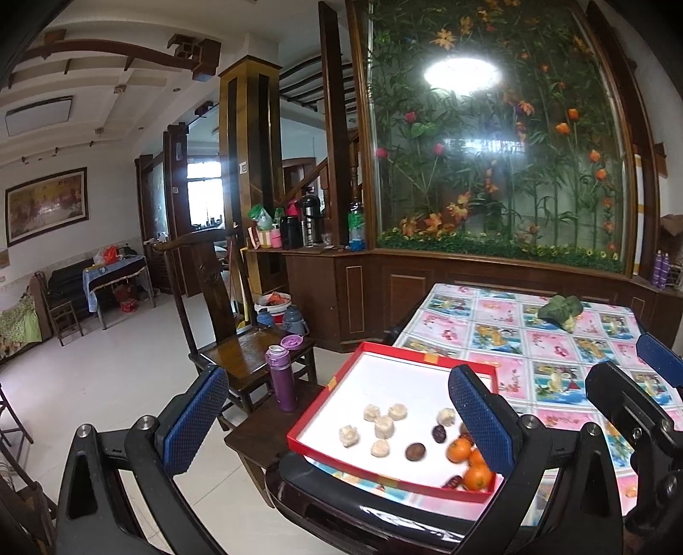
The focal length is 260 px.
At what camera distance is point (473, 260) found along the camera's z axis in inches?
53.41

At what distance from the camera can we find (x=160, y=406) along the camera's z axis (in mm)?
1270

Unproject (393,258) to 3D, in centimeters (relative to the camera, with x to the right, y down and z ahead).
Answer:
(34.4, -19.1, 163.1)

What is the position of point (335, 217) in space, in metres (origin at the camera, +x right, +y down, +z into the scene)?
(-0.023, -0.492, 1.755)

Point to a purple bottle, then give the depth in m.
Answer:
[282, 378], 0.690 m

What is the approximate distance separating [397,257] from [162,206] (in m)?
3.745

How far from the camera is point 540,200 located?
1137mm

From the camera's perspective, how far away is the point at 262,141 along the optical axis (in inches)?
78.37

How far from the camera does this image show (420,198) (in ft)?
4.945

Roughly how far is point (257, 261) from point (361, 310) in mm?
989

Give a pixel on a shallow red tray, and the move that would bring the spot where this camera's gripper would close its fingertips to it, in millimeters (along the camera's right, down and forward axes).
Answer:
(342, 376), offset (6, 112, 297)

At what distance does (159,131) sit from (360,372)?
13.989ft

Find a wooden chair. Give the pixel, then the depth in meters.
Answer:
(239,354), 1.011 meters

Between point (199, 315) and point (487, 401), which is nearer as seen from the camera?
point (487, 401)

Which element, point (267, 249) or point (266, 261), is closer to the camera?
point (267, 249)

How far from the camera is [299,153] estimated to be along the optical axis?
4919 millimetres

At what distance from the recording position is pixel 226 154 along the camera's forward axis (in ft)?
6.460

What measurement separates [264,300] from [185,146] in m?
2.689

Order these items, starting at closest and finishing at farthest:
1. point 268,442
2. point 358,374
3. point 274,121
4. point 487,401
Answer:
point 487,401
point 358,374
point 268,442
point 274,121

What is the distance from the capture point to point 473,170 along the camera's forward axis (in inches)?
50.30
